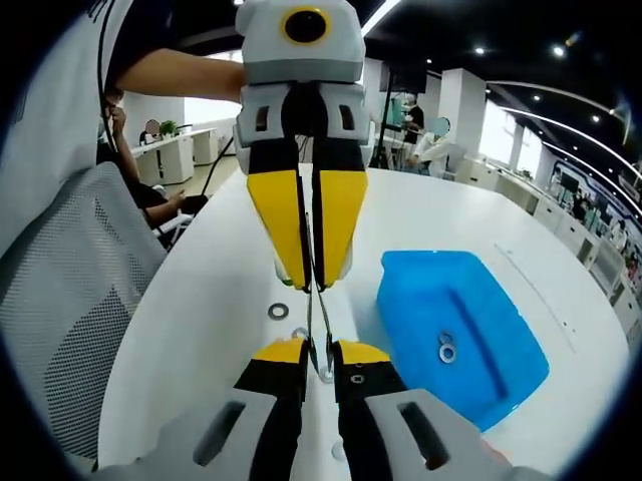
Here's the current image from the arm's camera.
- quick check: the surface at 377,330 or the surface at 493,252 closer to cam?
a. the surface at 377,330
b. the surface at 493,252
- a
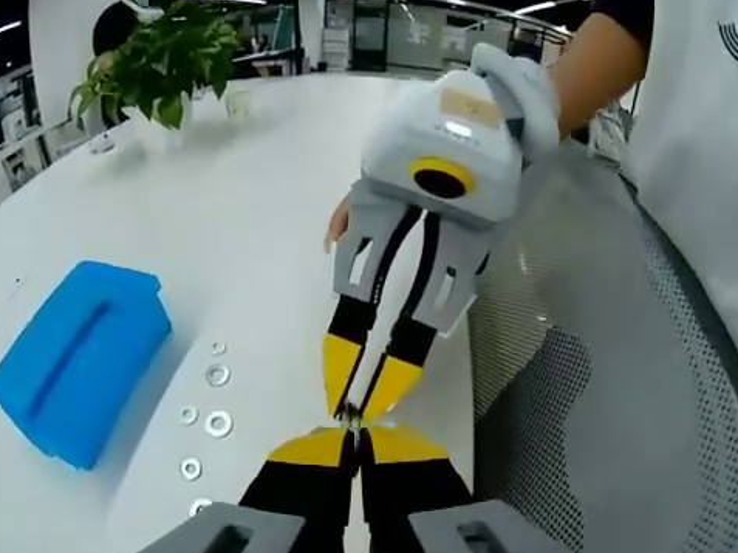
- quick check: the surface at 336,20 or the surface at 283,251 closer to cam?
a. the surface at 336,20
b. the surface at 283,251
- b
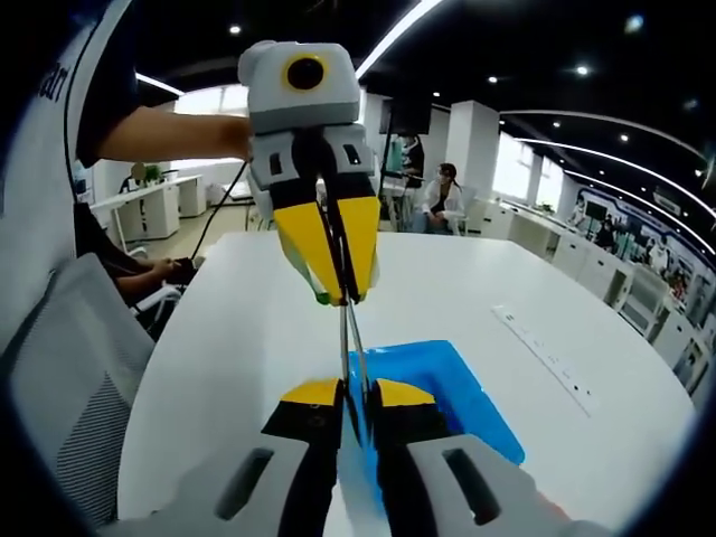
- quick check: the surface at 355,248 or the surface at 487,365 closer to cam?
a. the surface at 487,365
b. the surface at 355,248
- b
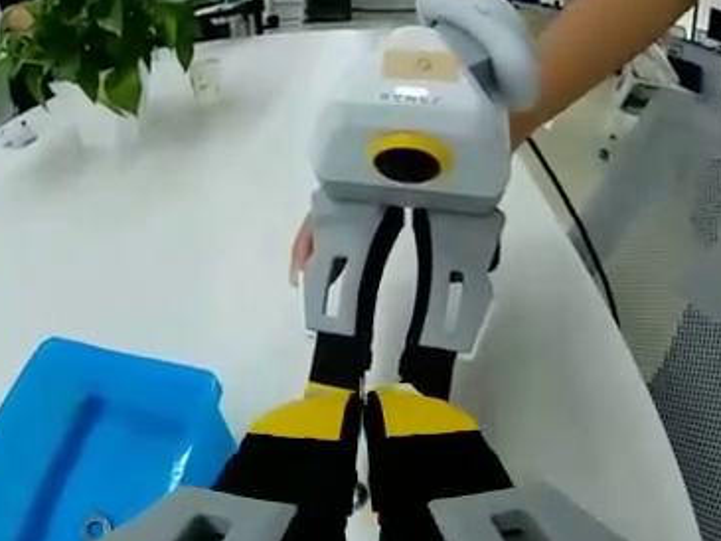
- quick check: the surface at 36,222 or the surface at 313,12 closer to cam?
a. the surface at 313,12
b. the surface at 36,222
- b
